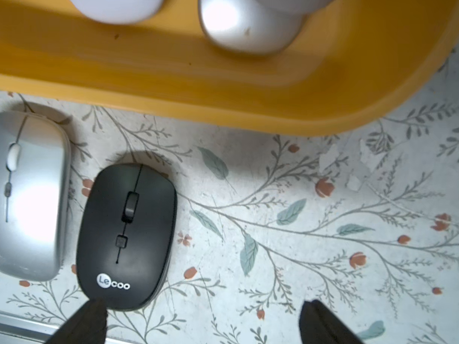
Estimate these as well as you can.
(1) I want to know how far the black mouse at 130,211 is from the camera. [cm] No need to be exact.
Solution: 16 cm
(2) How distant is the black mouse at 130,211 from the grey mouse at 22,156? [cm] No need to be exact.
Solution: 7 cm
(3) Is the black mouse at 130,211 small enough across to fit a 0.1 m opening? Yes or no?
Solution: yes
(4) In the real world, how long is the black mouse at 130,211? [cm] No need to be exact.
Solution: 9 cm
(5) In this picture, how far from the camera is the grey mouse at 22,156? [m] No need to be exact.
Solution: 0.15 m
